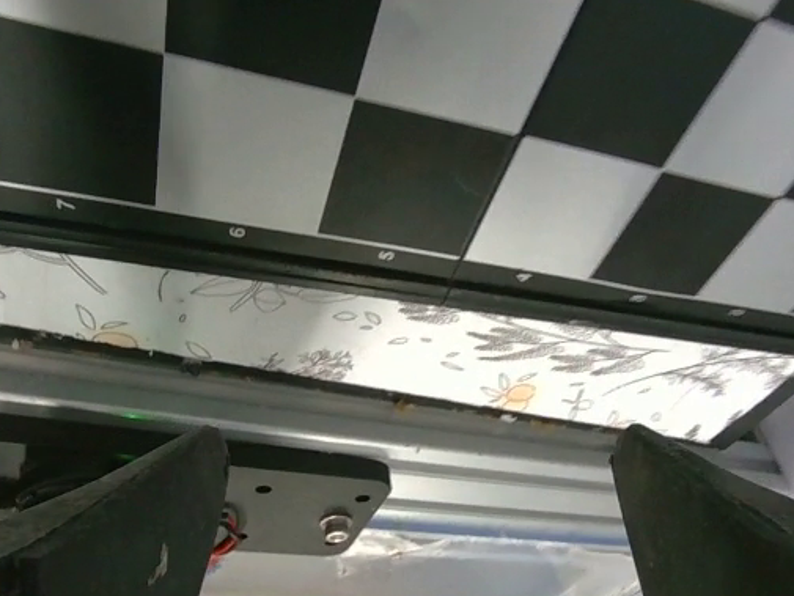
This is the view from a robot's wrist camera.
Operator: Tell me whether the jaws would still fall short of the metal rail @ 507,420 once pushed 1.4 inches along their axis. True or false?
Robot: True
Operator: What direction, left or right, puts the gripper in line with the metal rail @ 507,420?
Robot: Confirmed: right.
